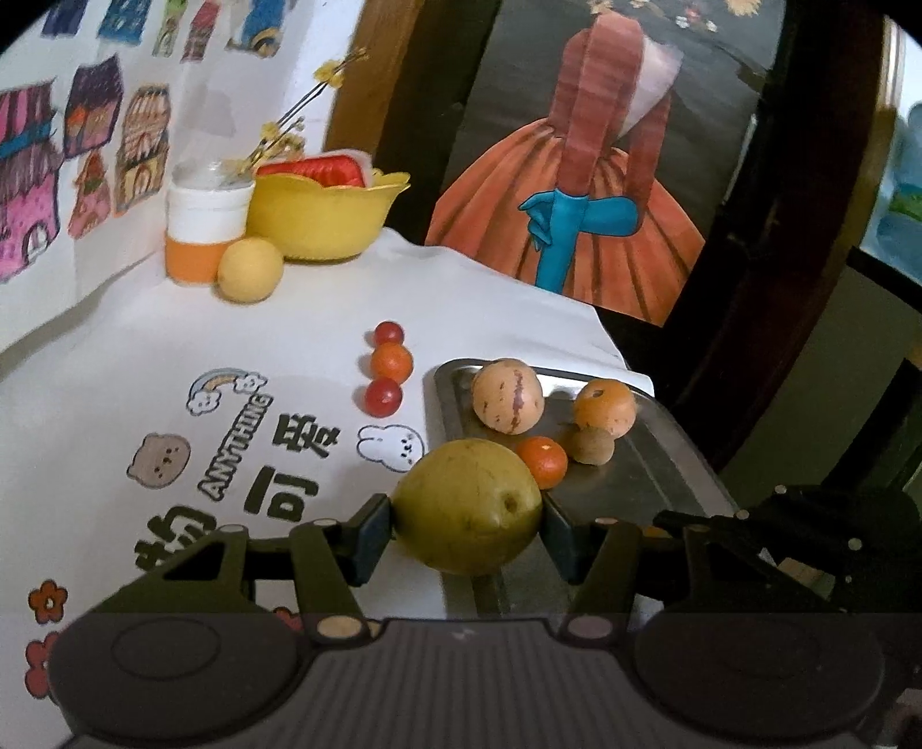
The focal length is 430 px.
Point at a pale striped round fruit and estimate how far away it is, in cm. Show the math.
Pixel: (507, 394)
Opposite edges: (497, 360), (516, 435)
Span in the image = √((516 - 497)² + (435 - 360)²) = 77 px
Physical span ≈ 5.0 cm
Depth = focal length · physical span / span in the image = 430 · 5.0 / 77 = 27.9 cm
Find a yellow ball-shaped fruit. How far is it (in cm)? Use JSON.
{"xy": [250, 270], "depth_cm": 30.6}
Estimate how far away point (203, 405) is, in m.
0.220
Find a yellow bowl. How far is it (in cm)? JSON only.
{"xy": [322, 222], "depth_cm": 37.9}
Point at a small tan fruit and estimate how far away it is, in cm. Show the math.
Pixel: (590, 443)
Opposite edges: (590, 428), (590, 465)
Span in the image = 465 - 428 = 37 px
Physical span ≈ 2.4 cm
Depth = focal length · physical span / span in the image = 430 · 2.4 / 37 = 27.9 cm
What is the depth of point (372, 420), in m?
0.259
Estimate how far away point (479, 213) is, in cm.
78.2
